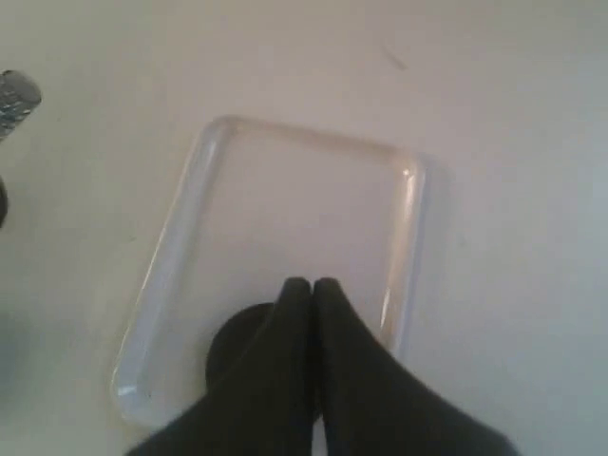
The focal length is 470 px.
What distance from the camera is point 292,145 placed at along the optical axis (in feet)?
1.385

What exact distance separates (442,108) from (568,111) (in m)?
0.115

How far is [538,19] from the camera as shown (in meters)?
0.483

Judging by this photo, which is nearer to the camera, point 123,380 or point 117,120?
point 123,380

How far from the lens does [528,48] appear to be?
0.467 metres

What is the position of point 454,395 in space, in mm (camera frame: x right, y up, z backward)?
(108, -134, -338)

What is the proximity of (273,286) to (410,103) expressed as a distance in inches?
8.51

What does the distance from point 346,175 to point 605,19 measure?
12.83 inches

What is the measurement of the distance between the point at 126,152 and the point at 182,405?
0.724 feet

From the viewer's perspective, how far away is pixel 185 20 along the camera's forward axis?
48.4 centimetres

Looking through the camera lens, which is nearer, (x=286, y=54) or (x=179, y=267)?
(x=179, y=267)

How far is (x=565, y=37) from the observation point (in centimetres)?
47.2

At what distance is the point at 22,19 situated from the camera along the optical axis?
49.0 centimetres

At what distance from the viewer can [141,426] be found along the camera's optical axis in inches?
13.03

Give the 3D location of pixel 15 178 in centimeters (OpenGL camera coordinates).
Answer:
(-25.3, 2.6, -41.5)

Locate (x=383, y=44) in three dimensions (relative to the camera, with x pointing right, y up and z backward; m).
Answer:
(0.080, 0.164, -0.472)

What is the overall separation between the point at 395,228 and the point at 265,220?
0.109m

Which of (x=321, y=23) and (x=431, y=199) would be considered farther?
(x=321, y=23)

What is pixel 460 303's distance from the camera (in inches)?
14.36

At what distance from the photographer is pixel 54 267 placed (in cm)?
38.0

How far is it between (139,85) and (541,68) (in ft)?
1.272
